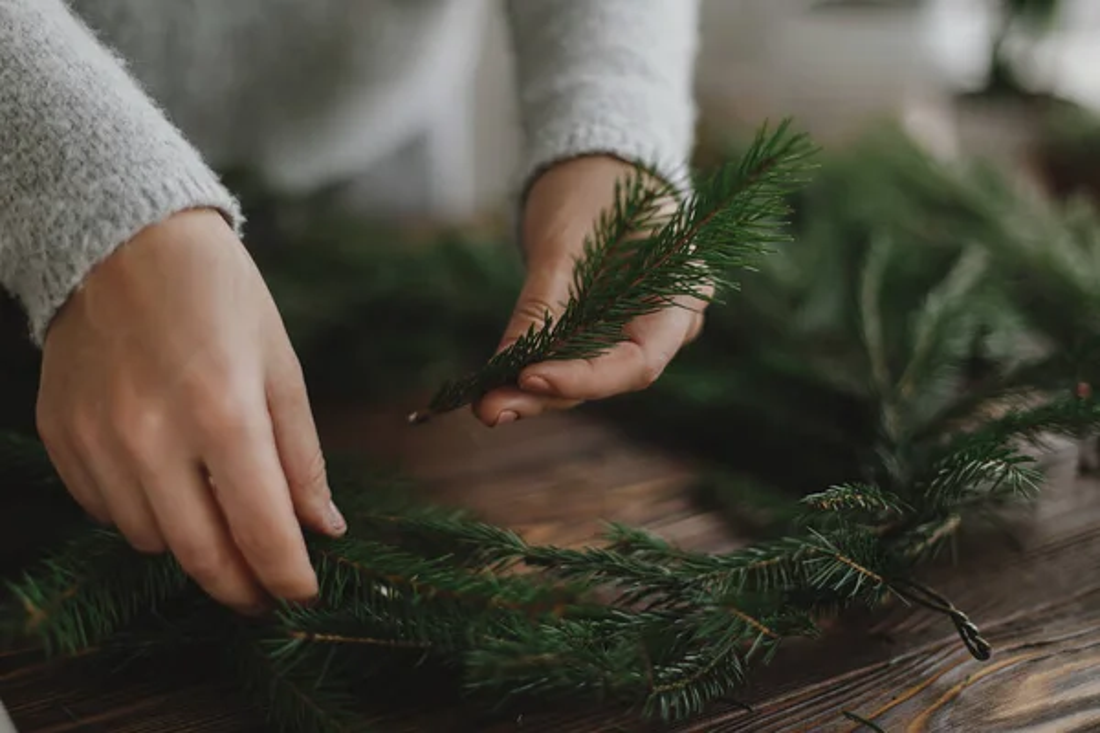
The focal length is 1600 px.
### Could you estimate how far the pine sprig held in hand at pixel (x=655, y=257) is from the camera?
Around 0.628 m

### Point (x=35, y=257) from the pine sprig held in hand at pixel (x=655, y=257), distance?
Around 0.234 m

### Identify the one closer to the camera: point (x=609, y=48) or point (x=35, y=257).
Point (x=35, y=257)

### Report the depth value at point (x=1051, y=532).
Around 0.750 m

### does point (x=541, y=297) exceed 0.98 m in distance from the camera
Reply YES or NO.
NO

